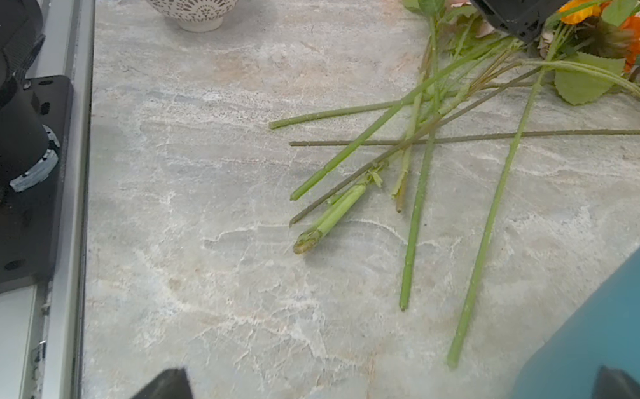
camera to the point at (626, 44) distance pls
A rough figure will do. Somewhere near 423 millimetres.
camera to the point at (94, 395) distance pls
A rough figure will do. Somewhere near 269 millimetres.
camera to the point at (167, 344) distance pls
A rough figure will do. Somewhere near 284 millimetres.
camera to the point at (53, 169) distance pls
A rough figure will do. Somewhere near 355 millimetres.
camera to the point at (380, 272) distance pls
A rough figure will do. Somewhere near 308 millimetres.
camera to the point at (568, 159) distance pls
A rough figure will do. Somewhere near 372 millimetres.
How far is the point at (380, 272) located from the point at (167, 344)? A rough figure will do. Looks like 136 millimetres.
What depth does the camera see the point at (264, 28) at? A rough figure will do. 493 millimetres from the camera.
